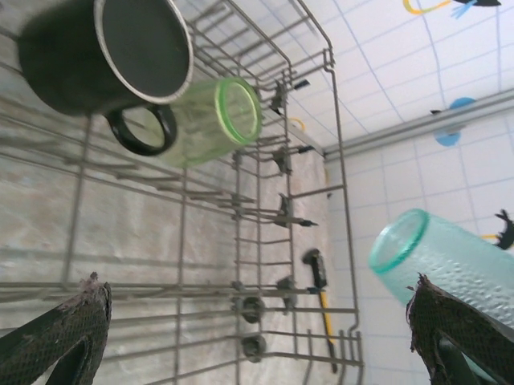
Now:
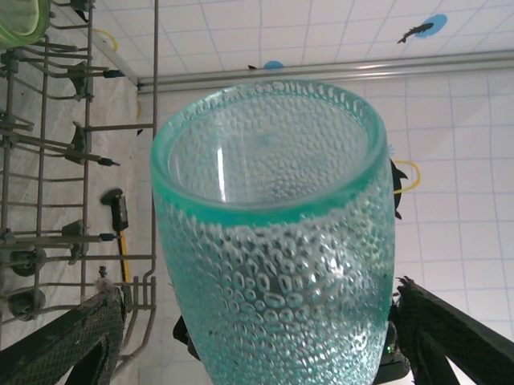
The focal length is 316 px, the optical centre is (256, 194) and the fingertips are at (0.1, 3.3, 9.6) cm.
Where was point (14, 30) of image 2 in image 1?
[244, 135]
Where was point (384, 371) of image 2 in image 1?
out of view
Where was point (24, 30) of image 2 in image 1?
[249, 133]
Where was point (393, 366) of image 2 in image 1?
out of view
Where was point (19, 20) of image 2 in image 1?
[246, 127]
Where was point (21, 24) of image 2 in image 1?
[247, 129]
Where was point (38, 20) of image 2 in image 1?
[256, 124]
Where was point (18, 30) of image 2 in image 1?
[246, 134]
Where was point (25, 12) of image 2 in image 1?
[249, 120]
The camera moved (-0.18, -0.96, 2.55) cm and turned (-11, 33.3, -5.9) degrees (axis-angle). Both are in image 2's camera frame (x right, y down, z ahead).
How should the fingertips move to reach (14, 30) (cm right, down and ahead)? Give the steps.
Same point in image 1: (244, 135)
Lens distortion: small, but the shift is too small to rely on once the turn is undone
Estimated depth ≈ 20.3 cm
Right of the camera ≈ -15.7 cm
Down from the camera ≈ -10.6 cm
From the fingertips = (right, down, depth) - fingertips = (-15.7, -10.6, 20.3) - (0.1, 3.3, 9.6) = (-15.8, -13.9, 10.7) cm
Between the fingers? no
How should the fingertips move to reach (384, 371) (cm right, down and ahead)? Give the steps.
Same point in image 1: out of view, so can't triangulate
Estimated depth ≈ 24.8 cm
Right of the camera ≈ 10.2 cm
Down from the camera ≈ 14.2 cm
From the fingertips = (right, down, depth) - fingertips = (10.2, 14.2, 24.8) - (0.1, 3.3, 9.6) = (10.1, 10.9, 15.2) cm
Between the fingers? no
